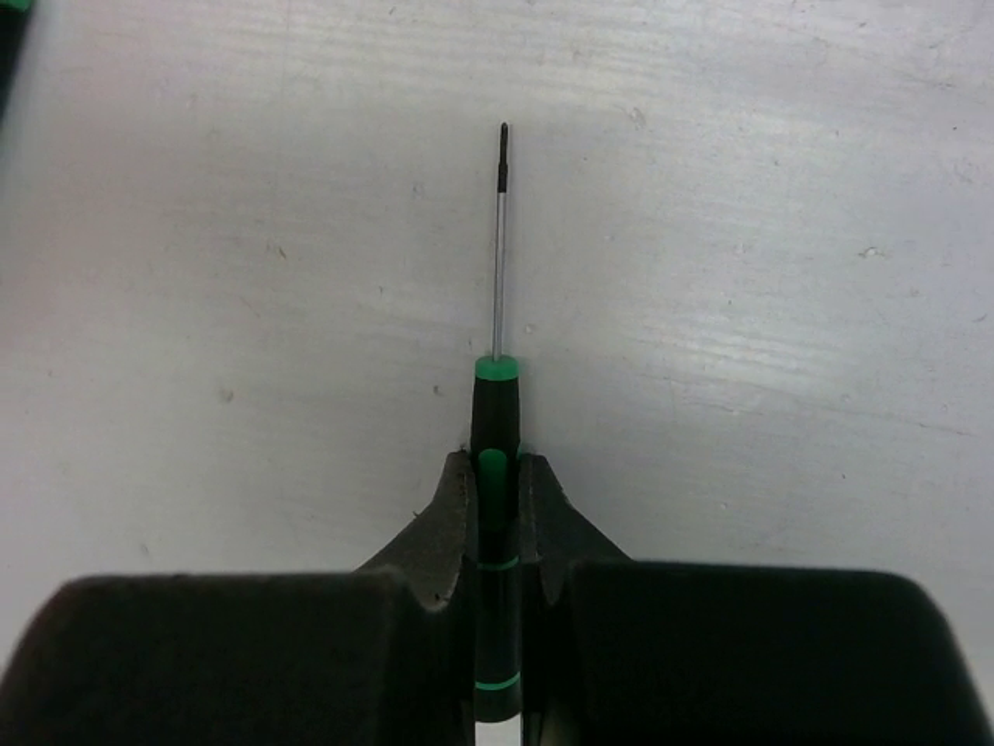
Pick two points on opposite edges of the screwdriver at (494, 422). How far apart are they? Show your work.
True size ≈ 1.1 cm
Opposite edges: (471, 422), (519, 422)
Apparent size = 519 - 471 = 48 px
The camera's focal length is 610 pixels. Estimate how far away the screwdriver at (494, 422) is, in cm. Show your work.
Distance = focal length * true size / apparent size = 610 * 1.1 / 48 = 14.0 cm
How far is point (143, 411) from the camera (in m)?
0.15
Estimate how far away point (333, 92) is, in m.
0.12
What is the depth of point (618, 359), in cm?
14.0
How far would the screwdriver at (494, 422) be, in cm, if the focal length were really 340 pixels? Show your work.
Distance = focal length * true size / apparent size = 340 * 1.1 / 48 = 7.8 cm
